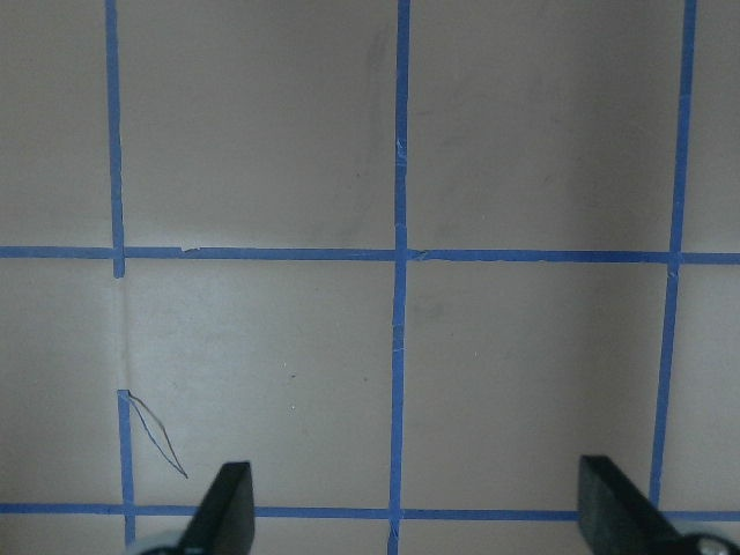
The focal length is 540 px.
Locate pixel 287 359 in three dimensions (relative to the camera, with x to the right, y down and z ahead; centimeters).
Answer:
(-7.6, 7.3, 47.9)

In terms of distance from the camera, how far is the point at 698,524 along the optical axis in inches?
19.50

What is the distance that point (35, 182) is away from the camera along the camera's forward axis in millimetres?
461

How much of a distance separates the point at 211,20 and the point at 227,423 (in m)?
0.348

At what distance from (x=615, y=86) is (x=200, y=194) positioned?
0.363 m

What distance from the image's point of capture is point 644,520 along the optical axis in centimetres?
11.2

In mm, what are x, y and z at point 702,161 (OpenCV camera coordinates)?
(282, -99, 458)

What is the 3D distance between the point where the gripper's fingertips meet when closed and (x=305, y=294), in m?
0.323

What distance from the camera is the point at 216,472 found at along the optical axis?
49.2 centimetres

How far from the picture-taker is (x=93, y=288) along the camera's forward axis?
0.472 metres

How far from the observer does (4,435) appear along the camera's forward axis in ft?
1.600

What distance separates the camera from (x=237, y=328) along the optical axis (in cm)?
47.6

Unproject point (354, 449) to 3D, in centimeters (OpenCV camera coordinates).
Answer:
(-1.6, 15.6, 48.9)

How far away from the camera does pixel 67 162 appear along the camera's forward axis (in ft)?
1.505

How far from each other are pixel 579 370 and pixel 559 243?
116 mm

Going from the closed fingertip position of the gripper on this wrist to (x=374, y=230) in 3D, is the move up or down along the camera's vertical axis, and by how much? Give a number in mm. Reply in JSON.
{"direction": "up", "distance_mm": 98}

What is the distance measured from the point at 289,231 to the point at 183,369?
156 mm

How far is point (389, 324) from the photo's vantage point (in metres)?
0.475

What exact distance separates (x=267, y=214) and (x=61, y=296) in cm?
19.7

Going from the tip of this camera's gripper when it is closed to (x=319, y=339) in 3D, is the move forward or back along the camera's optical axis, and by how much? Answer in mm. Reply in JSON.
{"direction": "forward", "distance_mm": 317}

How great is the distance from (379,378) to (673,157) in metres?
0.316

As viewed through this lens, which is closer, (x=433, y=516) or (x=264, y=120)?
(x=264, y=120)

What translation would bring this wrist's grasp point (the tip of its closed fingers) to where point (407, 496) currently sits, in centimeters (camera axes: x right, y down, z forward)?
(2.1, 14.3, 33.3)

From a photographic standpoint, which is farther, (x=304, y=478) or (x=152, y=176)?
(x=304, y=478)

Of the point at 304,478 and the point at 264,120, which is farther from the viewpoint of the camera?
the point at 304,478
